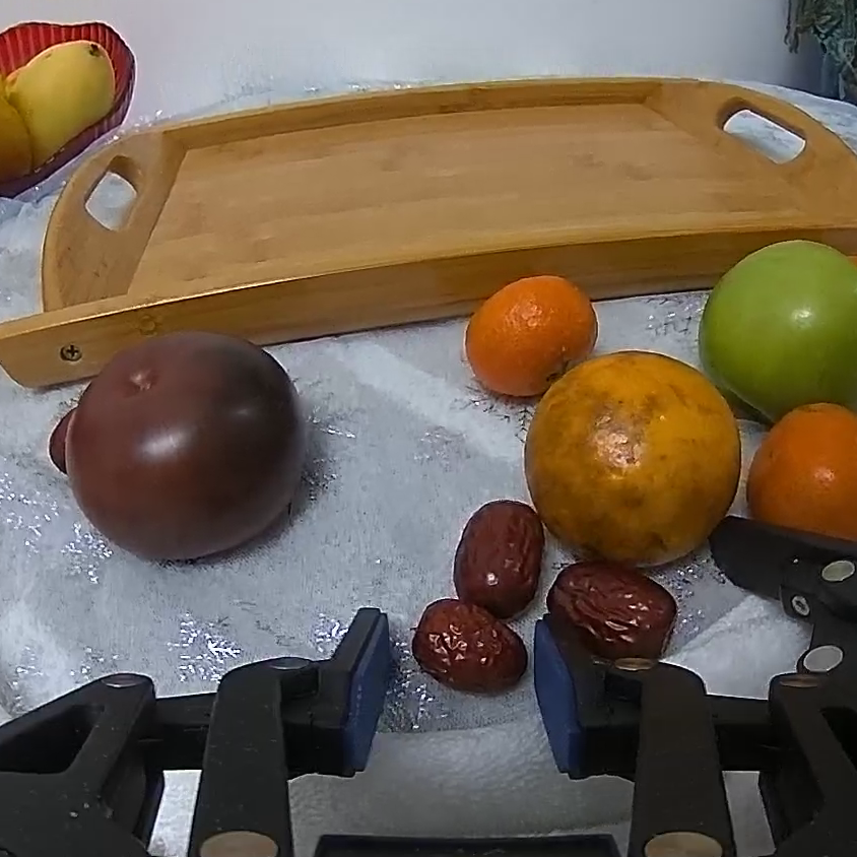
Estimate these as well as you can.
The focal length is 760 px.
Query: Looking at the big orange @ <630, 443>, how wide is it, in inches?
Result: 2.0 in
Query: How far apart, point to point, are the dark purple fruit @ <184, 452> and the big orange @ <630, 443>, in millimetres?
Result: 103 mm
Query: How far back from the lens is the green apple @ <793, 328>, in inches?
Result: 7.5 in
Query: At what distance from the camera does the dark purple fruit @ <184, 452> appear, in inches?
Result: 6.7 in
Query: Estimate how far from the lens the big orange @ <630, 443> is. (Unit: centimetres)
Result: 16.4 cm
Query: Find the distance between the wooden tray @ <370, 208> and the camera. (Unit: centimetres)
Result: 32.5 cm
